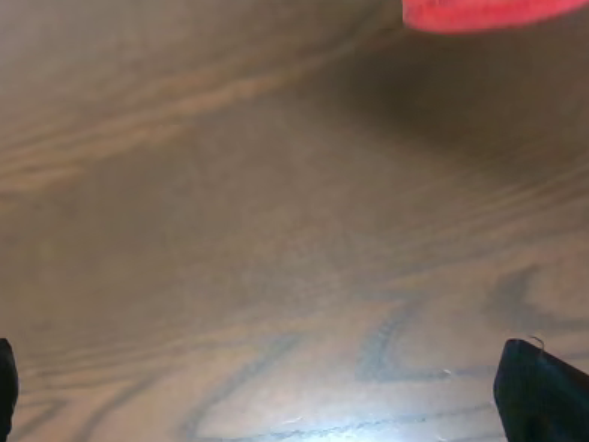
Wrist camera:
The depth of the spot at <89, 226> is 39.8 cm.
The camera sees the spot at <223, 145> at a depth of 38.1 cm.
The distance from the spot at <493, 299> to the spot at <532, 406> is 25.2 cm.
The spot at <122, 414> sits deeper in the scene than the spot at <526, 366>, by 27.9 cm.
